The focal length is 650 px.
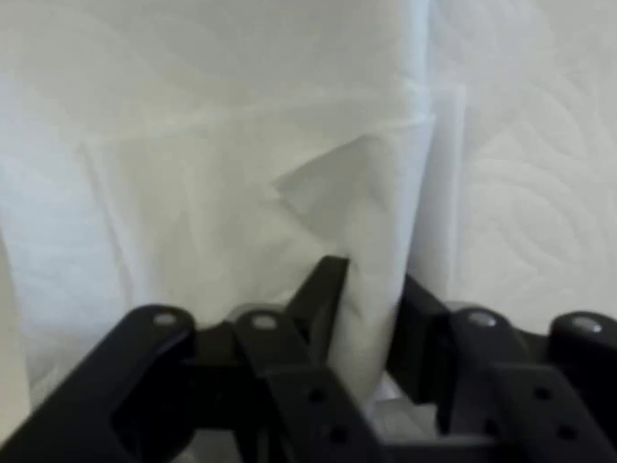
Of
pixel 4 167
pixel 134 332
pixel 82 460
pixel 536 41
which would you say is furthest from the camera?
pixel 536 41

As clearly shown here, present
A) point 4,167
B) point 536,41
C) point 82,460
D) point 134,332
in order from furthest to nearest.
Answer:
point 536,41, point 4,167, point 134,332, point 82,460

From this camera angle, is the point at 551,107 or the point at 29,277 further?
the point at 551,107

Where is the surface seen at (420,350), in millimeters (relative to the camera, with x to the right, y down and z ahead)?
(20, 22, 126)

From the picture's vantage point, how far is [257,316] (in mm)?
126

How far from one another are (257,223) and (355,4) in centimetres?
5.6

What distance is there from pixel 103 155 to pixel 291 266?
5.3 centimetres

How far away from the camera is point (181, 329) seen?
0.388 feet

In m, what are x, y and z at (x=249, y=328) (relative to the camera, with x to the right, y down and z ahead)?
(-0.011, 0.018, 0.120)

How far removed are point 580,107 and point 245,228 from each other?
0.292ft

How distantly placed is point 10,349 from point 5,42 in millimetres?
77

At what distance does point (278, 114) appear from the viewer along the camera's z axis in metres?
0.155

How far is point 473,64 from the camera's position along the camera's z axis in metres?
0.165

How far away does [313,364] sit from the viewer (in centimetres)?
10.8

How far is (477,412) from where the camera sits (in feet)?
0.330

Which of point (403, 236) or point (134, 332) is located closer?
point (134, 332)

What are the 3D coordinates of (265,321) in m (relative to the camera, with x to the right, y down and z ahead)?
(-0.008, 0.017, 0.125)

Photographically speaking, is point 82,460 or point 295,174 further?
point 295,174

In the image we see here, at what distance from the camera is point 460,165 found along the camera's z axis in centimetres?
16.8

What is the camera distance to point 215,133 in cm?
15.4

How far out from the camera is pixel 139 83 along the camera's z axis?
14.9 centimetres

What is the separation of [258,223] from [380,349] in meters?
0.043

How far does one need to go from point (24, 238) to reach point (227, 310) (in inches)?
2.05
